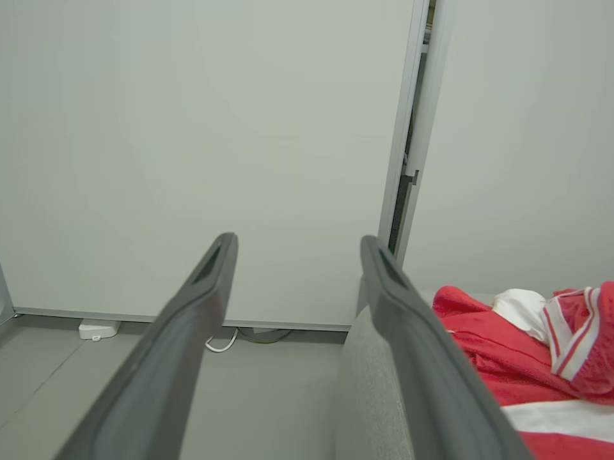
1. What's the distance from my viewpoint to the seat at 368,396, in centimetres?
36.9
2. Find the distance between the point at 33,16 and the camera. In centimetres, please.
56.7
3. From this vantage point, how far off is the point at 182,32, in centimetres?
58.6
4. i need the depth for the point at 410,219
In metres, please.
0.735
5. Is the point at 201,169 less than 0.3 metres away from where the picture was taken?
nope
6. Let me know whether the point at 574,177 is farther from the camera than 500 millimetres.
yep
